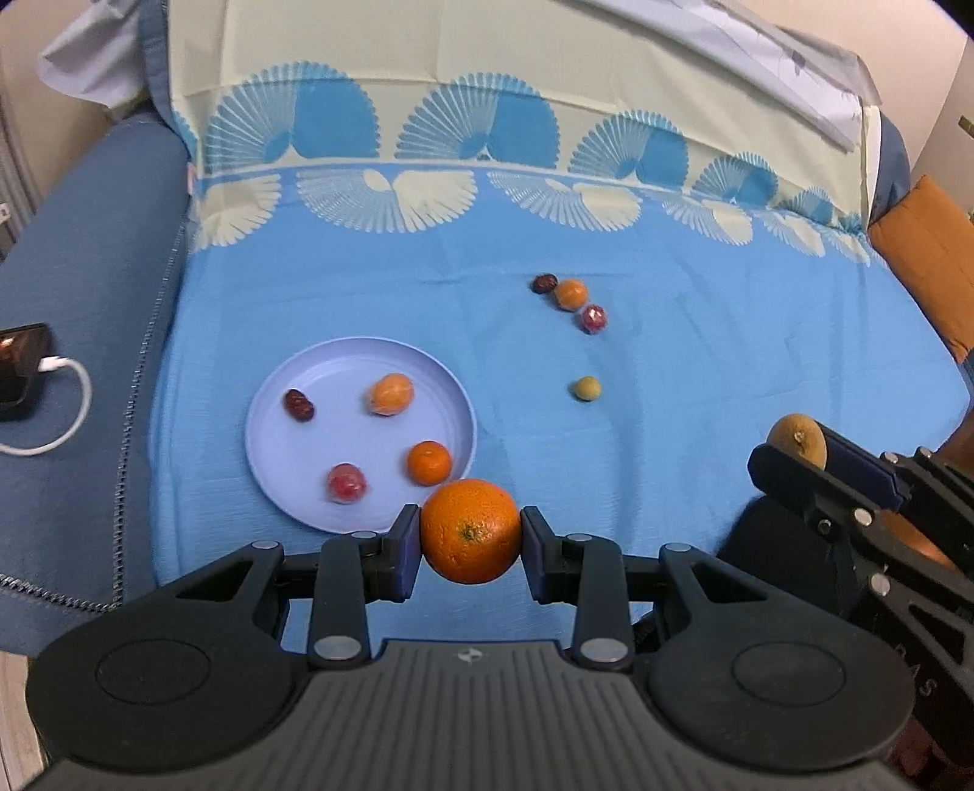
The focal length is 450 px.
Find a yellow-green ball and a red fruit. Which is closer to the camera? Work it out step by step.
Yellow-green ball: at (586, 388), depth ≈ 44.4 cm
Red fruit: at (346, 484), depth ≈ 33.8 cm
Compare the depths: 33.8 < 44.4
Closer: red fruit
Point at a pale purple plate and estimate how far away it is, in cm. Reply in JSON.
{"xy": [292, 457], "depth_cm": 36.0}
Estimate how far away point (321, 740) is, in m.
0.041
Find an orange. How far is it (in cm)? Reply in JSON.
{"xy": [472, 520], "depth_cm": 12.9}
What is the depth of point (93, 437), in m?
0.250
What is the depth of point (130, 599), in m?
0.229
